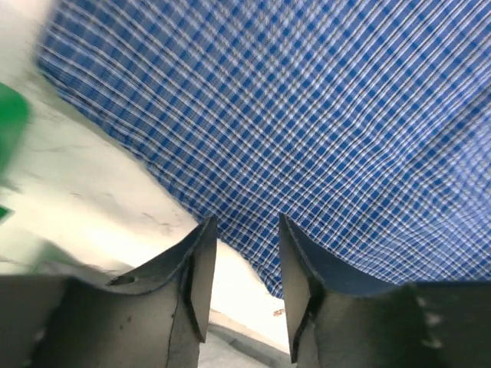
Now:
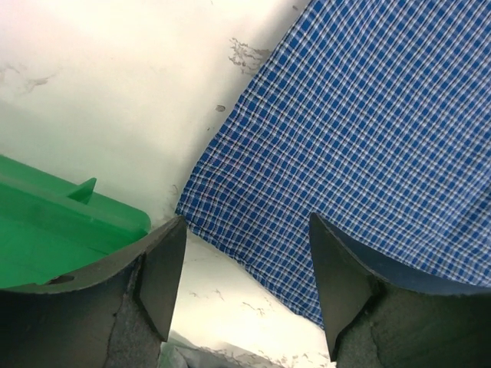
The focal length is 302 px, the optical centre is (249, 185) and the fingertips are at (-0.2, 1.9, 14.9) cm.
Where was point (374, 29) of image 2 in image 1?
out of view
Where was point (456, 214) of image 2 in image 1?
[426, 133]
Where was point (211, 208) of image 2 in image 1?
[93, 67]
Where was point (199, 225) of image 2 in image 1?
[72, 89]
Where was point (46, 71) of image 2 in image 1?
out of view
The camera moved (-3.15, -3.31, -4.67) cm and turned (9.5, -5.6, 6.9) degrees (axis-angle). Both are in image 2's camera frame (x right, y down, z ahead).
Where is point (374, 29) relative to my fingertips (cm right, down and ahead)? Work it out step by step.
Match in image 1: out of view, so can't triangulate
Estimated depth ≈ 16.4 cm
Right of the camera = (x - centre x) * depth / focal length = (374 - 249) * 16.4 / 302 = 6.8 cm
Down from the camera = (y - centre y) * depth / focal length = (29 - 185) * 16.4 / 302 = -8.5 cm
From the fingertips = (right, down, depth) - fingertips = (6.8, -8.5, 16.4) - (-0.2, 1.9, 14.9) = (7.0, -10.4, 1.5) cm
Between the fingers? no
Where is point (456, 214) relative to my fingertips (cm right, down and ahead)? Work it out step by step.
Match in image 1: (426, 133)
Lens distortion: small
Corrected for the turn = (426, 133) rotated by (-9.5, 5.6, -6.9) degrees = (459, 158)
Parallax in y = 158 - 214 = -56 px
Pixels from centre = 158 - 185 = -27 px
Depth = (focal length * move down - pixels from centre * move ahead) / parallax = (302 * (-3.31) - (-27) * (-4.67)) / (-56) = (-999.62 - 126.09) / (-56) = -1125.71 / (-56) = 20.1 cm
Right of the camera ≈ 14.0 cm
Down from the camera ≈ 2.0 cm
From the fingertips = (right, down, depth) - fingertips = (14.0, 2.0, 20.1) - (-0.2, 1.9, 14.9) = (14.2, 0.1, 5.2) cm
Between the fingers? no
